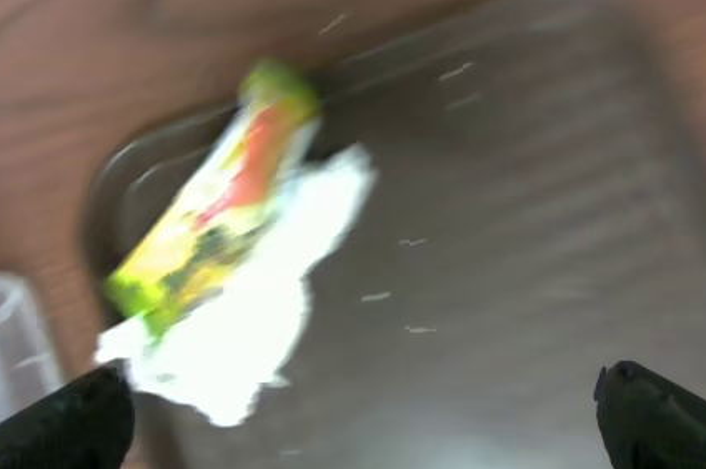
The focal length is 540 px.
[request] Is the crumpled white paper scrap seen at x=260, y=303 sitting left or right of the fingertips?
[reply] left
[request] right shift needed to reach the yellow-green snack wrapper seen at x=222, y=207? True or false?
[reply] false
